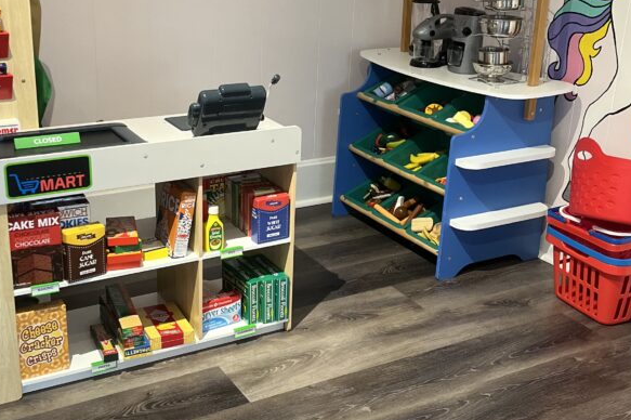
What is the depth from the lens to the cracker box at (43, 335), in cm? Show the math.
Edge pixels: (36, 300), (43, 376)
True size parallel to the image plane ≈ 23.3 cm
Size in pixels = √((43 − 36)² + (376 − 300)²) = 76 px
Focal length ≈ 840 px
Depth = focal length × true size ÷ size in pixels = 840 × 23.3 ÷ 76 = 257.5 cm
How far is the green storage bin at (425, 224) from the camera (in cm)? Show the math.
Edge pixels: (436, 204), (435, 250)
True size parallel to the image plane ≈ 20.7 cm
Size in pixels = √((436 − 435)² + (250 − 204)²) = 46 px
Depth = focal length × true size ÷ size in pixels = 840 × 20.7 ÷ 46 = 378.0 cm
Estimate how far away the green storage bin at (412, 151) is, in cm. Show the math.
Edge pixels: (383, 156), (446, 156)
True size parallel to the image plane ≈ 29.3 cm
Size in pixels = 446 − 383 = 63 px
Depth = focal length × true size ÷ size in pixels = 840 × 29.3 ÷ 63 = 390.7 cm
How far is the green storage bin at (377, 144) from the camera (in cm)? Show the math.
Edge pixels: (351, 148), (410, 134)
True size parallel to the image plane ≈ 29.0 cm
Size in pixels = √((410 − 351)² + (148 − 134)²) = 61 px
Depth = focal length × true size ÷ size in pixels = 840 × 29.0 ÷ 61 = 399.3 cm
